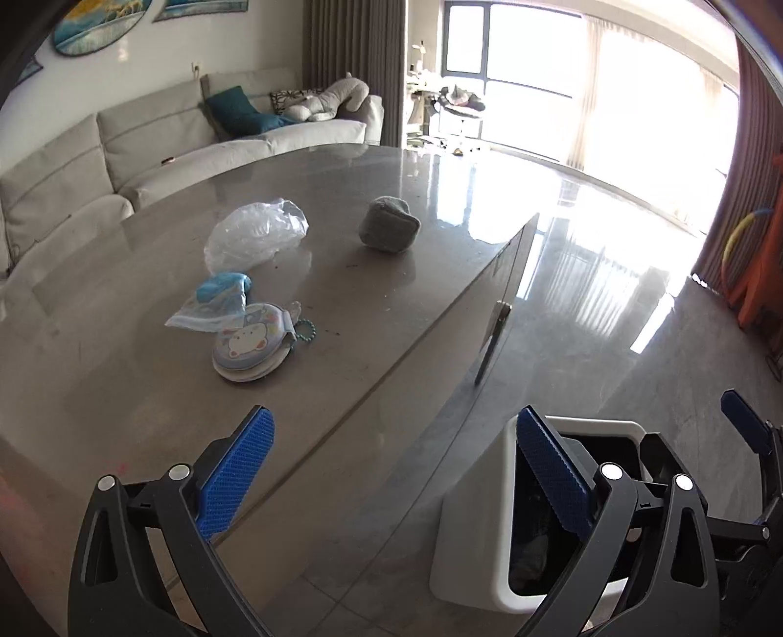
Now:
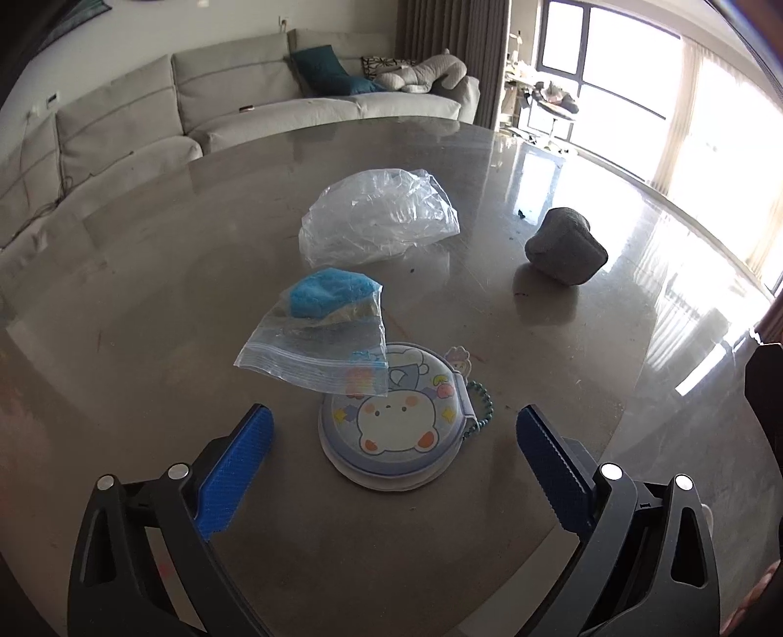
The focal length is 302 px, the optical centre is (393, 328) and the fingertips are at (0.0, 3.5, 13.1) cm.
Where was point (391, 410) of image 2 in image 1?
[245, 334]
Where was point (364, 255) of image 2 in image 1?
[245, 263]
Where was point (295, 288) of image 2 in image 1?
[200, 287]
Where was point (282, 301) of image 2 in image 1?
[192, 296]
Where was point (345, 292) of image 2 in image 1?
[225, 282]
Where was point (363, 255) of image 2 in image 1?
[244, 263]
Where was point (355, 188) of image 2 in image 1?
[230, 221]
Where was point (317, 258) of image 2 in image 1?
[216, 271]
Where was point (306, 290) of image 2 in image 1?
[204, 286]
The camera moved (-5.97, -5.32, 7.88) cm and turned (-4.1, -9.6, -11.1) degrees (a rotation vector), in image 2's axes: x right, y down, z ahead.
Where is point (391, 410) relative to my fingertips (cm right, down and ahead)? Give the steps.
Same point in image 1: (245, 334)
Lens distortion: small
Corrected for the turn = (245, 334) rotated by (4.1, 9.6, 11.1) degrees = (306, 291)
Disparity in y = 291 - 410 = -119 px
Pixels from centre = 291 - 328 = -37 px
Depth = (focal length * move down - pixels from centre * move ahead) / disparity = (302 * (-5.32) - (-37) * 7.88) / (-119) = (-1606.64 - (-291.56)) / (-119) = -1315.08 / (-119) = 11.1 cm
Right of the camera = (x - centre x) * depth / focal length = (391 - 393) * 11.1 / 302 = -0.1 cm
Down from the camera = (y - centre y) * depth / focal length = (410 - 328) * 11.1 / 302 = 3.0 cm
From the fingertips = (right, down, depth) - fingertips = (-0.1, 3.0, 11.1) - (0.0, 3.5, 13.1) = (-0.1, -0.5, -2.0) cm
Between the fingers? yes
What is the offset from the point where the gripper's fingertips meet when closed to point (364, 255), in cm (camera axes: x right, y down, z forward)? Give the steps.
Same point in image 1: (245, 263)
Lens distortion: too large to triangulate
Depth by eye ≈ 17.3 cm
Right of the camera = (x - centre x) * depth / focal length = (364 - 393) * 17.3 / 302 = -1.7 cm
Down from the camera = (y - centre y) * depth / focal length = (255 - 328) * 17.3 / 302 = -4.2 cm
From the fingertips = (right, down, depth) - fingertips = (-1.7, -4.2, 17.3) - (0.0, 3.5, 13.1) = (-1.7, -7.7, 4.2) cm
Between the fingers? no
